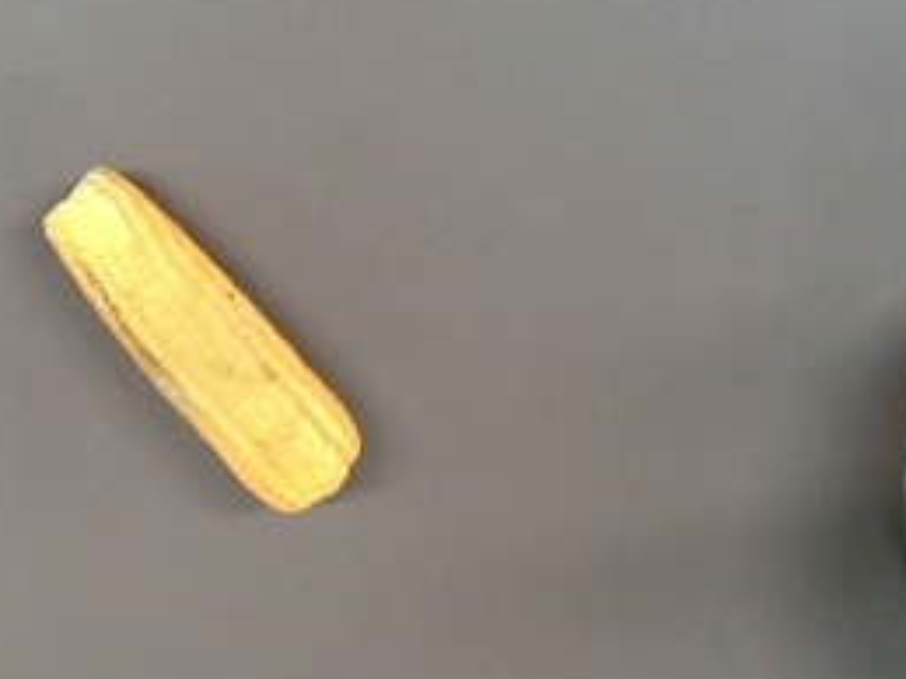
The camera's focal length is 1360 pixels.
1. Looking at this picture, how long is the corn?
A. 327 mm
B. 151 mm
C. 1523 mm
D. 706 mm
B.
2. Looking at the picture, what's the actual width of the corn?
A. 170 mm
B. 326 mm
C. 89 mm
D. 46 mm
D.
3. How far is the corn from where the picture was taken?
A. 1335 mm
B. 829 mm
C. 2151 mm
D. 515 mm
D.
